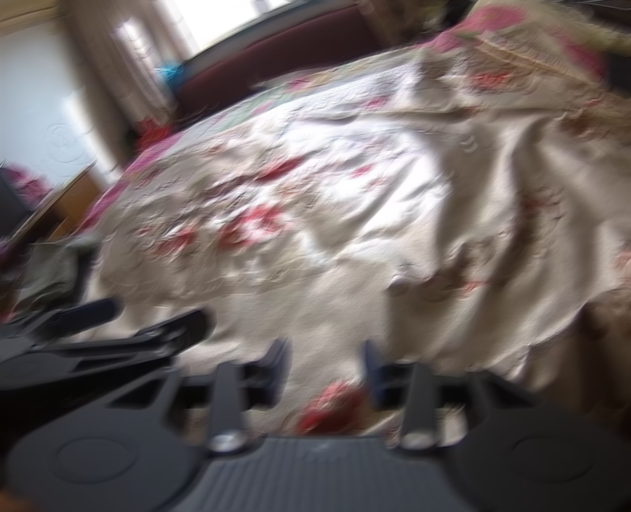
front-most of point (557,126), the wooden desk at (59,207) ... Point (557,126).
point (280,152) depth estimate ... 57.7cm.
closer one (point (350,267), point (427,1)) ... Point (350,267).
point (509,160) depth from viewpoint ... 29.7cm.
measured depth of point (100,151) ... 203.4cm.
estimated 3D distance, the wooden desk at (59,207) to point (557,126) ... 184.2cm.
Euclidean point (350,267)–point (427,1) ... 226.1cm.
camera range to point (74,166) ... 178.4cm.
